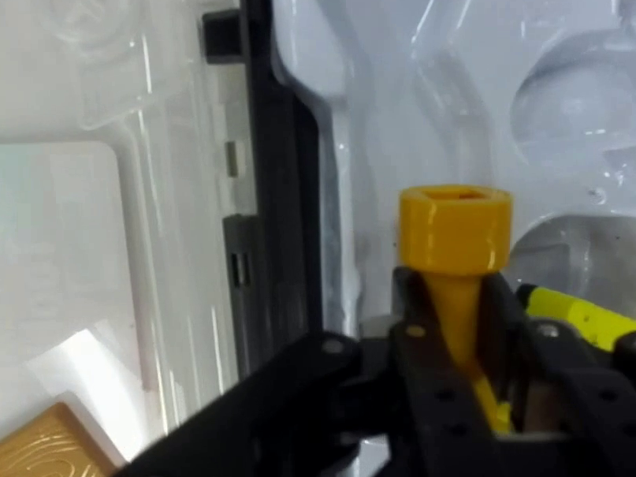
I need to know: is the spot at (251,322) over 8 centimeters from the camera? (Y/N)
Y.

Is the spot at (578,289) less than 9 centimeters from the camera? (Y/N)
N.

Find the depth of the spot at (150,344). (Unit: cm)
About 21.4 centimeters.

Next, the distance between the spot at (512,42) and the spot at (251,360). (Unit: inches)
About 4.7 inches.

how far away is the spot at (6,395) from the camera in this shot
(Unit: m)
About 0.213 meters.

